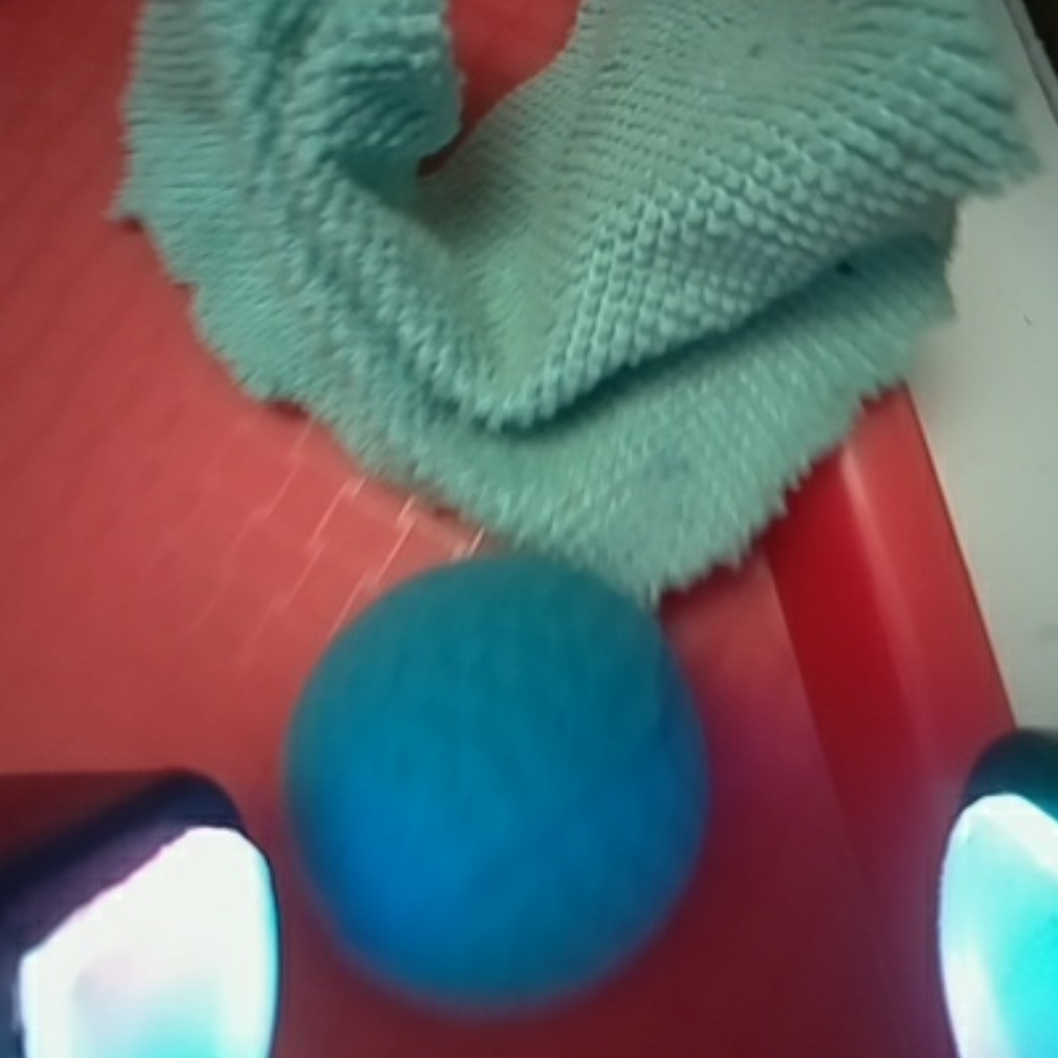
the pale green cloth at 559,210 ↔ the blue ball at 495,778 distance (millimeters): 59
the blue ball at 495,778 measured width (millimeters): 38
